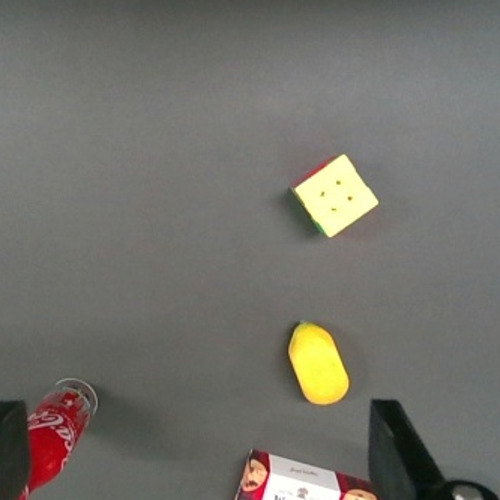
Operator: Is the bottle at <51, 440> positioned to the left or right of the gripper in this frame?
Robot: left
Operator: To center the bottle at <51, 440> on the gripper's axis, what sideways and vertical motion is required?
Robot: 14.4cm to the left, then 18.5cm down
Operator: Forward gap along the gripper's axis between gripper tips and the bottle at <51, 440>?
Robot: 31.8cm
